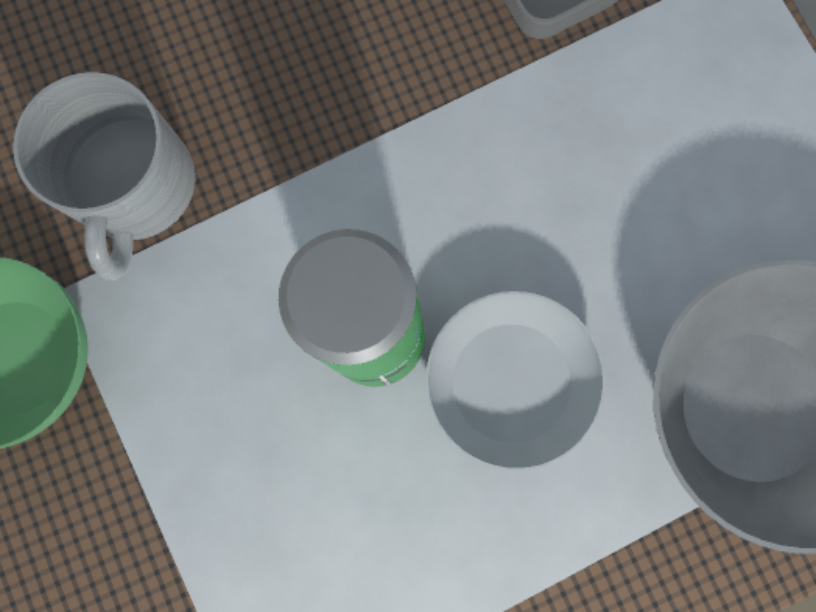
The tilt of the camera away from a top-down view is 10°.
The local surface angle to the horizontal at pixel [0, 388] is 0°.
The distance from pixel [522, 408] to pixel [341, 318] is 15.3 cm.
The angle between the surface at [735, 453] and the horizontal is 0°.
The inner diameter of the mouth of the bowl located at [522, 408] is 8.7 cm.
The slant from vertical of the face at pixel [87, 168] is 90°.
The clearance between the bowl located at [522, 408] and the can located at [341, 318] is 0.5 cm.
